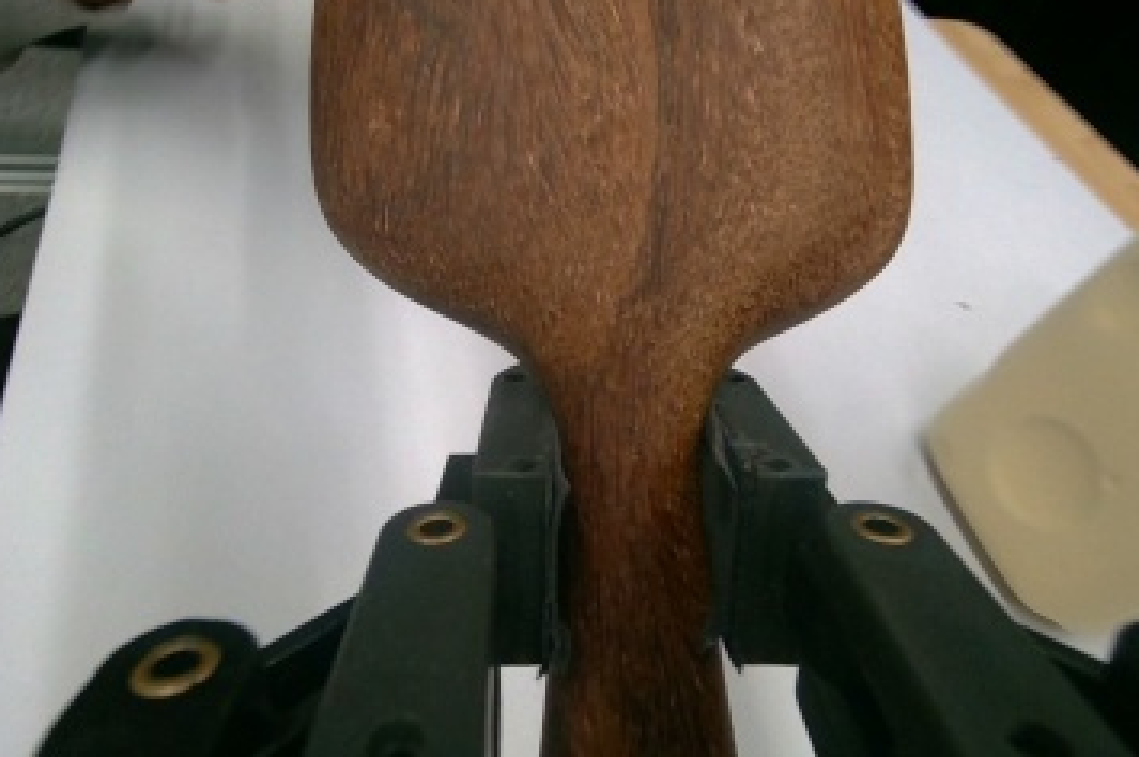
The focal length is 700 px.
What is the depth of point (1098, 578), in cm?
18.8
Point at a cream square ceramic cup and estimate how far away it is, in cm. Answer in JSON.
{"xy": [1089, 444], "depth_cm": 18.5}
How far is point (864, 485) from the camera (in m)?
0.235
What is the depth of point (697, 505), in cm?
8.2
